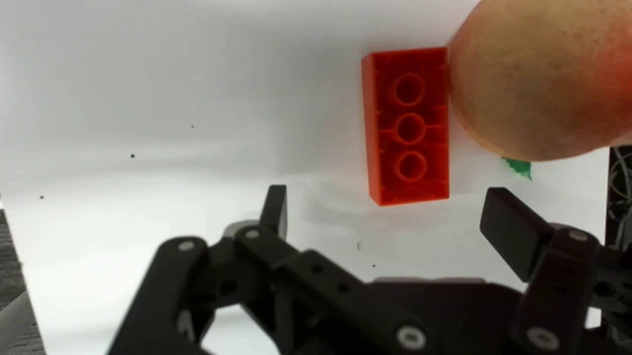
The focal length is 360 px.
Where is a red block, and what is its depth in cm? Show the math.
Location: (405, 74)
Endpoints: (403, 50), (413, 201)
Apparent span = √((413 - 403)² + (201 - 50)²) = 151 px
True span ≈ 6.4 cm
Depth = focal length · true span / apparent span = 360 · 6.4 / 151 = 15.3 cm
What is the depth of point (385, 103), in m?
0.153
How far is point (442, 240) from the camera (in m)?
0.191
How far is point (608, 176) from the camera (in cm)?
19.3
